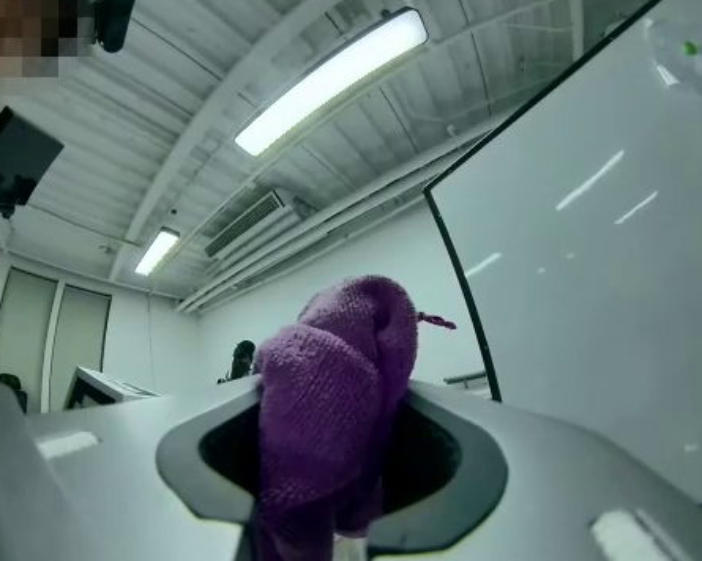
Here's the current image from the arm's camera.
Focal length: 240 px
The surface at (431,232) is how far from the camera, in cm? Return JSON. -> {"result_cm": 199.5}
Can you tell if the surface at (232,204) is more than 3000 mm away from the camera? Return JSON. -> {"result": false}
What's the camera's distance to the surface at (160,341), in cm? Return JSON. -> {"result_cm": 321.7}
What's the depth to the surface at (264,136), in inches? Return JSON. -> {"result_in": 46.6}
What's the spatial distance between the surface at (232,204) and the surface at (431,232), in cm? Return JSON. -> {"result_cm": 191.9}
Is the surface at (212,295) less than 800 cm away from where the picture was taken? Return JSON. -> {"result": true}
